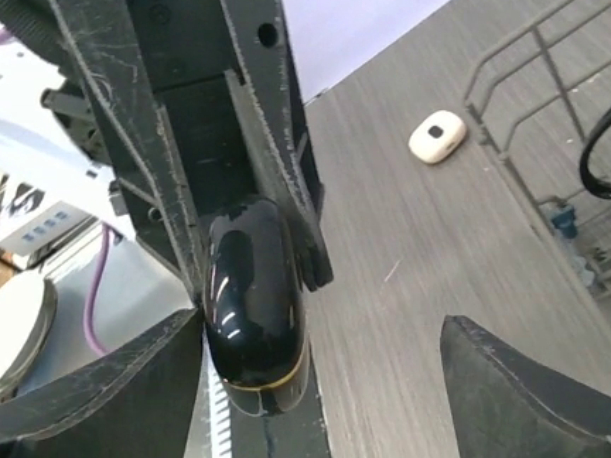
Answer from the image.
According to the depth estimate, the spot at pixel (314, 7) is 713 mm from the camera.
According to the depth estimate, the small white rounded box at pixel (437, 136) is 522 mm from the camera.
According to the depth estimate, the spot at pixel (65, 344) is 783 mm from the camera.
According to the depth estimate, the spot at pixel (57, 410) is 80 mm from the camera.
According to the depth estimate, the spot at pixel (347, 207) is 583 mm from the camera.
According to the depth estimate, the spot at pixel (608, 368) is 345 mm from the camera.
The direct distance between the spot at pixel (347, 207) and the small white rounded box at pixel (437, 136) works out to 120 mm.
